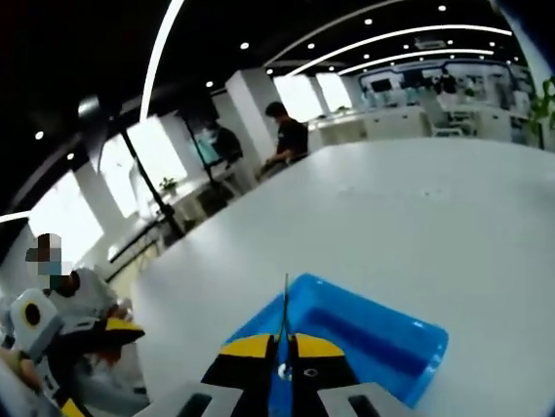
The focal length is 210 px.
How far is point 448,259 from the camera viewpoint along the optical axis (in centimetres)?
20.0

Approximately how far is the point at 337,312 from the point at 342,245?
14.5 centimetres

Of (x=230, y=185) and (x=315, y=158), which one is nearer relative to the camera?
(x=315, y=158)

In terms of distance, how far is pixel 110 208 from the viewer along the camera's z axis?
292.5 centimetres

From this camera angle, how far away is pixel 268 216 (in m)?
0.56

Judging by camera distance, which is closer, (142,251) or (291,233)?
(291,233)

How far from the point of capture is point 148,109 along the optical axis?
3.09 m

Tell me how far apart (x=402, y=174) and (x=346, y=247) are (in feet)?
1.03

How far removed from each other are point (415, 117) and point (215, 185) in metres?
2.29

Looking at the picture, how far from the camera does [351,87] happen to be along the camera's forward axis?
5.10m

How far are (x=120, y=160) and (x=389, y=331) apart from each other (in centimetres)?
427.6

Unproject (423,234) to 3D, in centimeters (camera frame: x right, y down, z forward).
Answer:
(22.7, 3.4, 26.1)

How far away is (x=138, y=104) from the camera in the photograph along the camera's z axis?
2649mm

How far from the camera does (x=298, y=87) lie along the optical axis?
4586 mm

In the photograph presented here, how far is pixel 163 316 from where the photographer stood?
0.32 meters

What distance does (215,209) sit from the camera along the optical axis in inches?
100.10

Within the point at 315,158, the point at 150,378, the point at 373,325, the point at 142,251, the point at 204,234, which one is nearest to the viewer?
the point at 373,325

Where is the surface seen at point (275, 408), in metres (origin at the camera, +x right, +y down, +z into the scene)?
(-0.003, 0.184, 0.125)

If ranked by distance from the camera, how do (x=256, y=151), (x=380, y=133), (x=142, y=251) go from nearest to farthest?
(x=380, y=133), (x=142, y=251), (x=256, y=151)

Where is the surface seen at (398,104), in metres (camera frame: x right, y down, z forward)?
(2.847, -2.613, 3.895)

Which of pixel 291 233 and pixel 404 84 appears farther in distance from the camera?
pixel 404 84

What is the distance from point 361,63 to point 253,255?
250.76 inches

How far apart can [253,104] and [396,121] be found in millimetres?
2419
